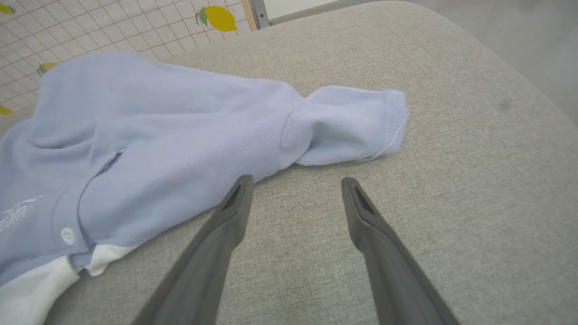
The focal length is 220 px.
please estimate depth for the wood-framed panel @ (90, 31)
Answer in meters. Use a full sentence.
The wood-framed panel @ (90, 31) is at a depth of 0.671 m.
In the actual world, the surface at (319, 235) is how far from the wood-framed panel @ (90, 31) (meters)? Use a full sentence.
The direct distance between the surface at (319, 235) and the wood-framed panel @ (90, 31) works out to 0.947 m.
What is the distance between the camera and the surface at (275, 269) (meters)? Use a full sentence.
The photo places the surface at (275, 269) at a depth of 0.144 m.
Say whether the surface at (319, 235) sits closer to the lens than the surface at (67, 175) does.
yes
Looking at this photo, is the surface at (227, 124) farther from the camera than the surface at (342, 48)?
no
